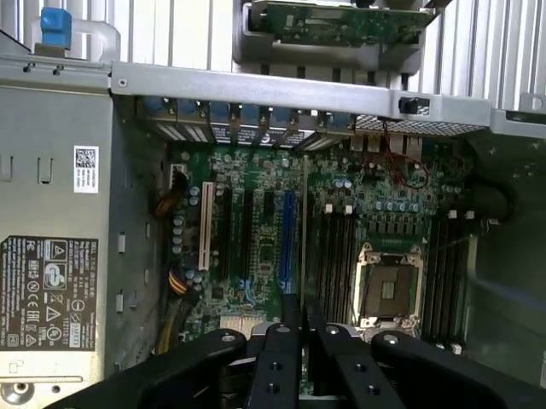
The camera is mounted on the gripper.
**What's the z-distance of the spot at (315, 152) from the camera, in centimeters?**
35.2 cm.

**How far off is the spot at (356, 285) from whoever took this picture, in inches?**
14.3 in.

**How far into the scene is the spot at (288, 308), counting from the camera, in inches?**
5.2 in.

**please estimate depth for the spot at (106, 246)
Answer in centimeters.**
19.2 cm.

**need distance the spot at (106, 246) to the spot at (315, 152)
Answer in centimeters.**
22.8 cm.

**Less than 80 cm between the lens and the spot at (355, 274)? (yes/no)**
Yes.

